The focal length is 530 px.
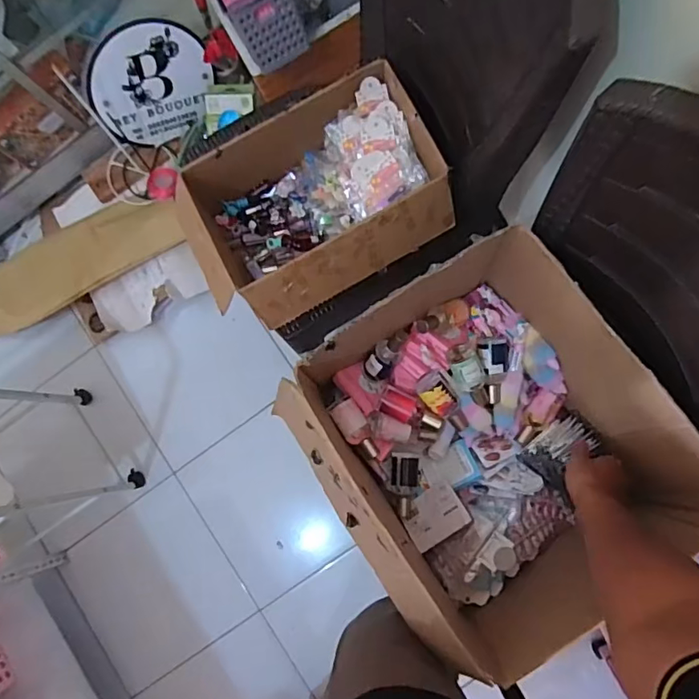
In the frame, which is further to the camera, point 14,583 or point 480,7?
point 14,583

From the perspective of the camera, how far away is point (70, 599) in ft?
4.23

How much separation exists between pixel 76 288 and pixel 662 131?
131.9 cm

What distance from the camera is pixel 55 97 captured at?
4.017ft

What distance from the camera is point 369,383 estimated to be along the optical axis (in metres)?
0.76

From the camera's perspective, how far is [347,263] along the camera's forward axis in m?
0.76

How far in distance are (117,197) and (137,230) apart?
0.11m

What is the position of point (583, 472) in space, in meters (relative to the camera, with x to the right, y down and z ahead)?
(0.284, 0.150, 0.627)

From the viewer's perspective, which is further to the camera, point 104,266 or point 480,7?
point 104,266

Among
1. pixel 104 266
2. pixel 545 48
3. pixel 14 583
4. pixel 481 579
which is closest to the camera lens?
pixel 545 48

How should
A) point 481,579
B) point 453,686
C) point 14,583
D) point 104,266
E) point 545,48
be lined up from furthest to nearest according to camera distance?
1. point 104,266
2. point 14,583
3. point 481,579
4. point 453,686
5. point 545,48

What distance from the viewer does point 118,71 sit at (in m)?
1.18

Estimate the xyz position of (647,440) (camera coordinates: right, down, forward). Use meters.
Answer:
(0.366, 0.113, 0.635)

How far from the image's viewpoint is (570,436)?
739mm

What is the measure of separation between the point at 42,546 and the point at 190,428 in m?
0.44

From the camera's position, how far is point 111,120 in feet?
4.04

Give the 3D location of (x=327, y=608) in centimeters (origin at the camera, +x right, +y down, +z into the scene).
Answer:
(-8.1, 95.5, 187.7)

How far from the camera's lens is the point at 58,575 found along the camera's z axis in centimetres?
129.2

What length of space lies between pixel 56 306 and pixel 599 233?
132.2 centimetres

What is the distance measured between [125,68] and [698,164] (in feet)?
3.80

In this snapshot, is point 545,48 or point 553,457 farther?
point 553,457

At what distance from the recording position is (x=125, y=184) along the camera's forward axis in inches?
53.79

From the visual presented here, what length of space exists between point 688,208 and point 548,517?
0.47 metres
